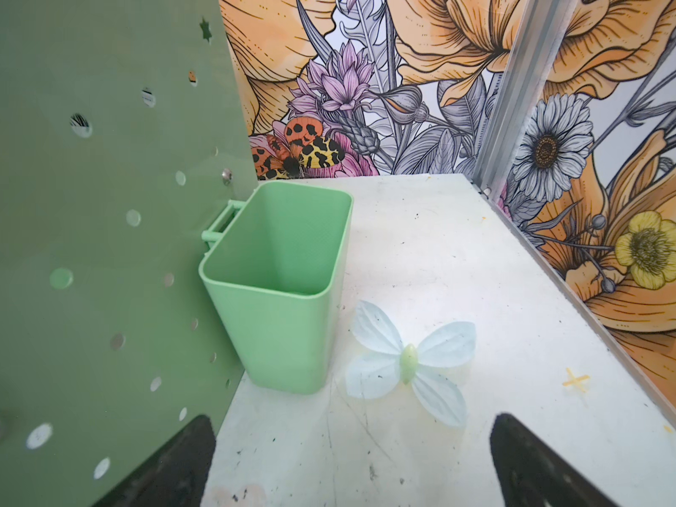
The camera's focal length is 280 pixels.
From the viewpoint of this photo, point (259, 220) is nineteen centimetres away.
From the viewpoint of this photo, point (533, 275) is twenty-eight centimetres away.
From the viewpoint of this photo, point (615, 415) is eighteen centimetres away.
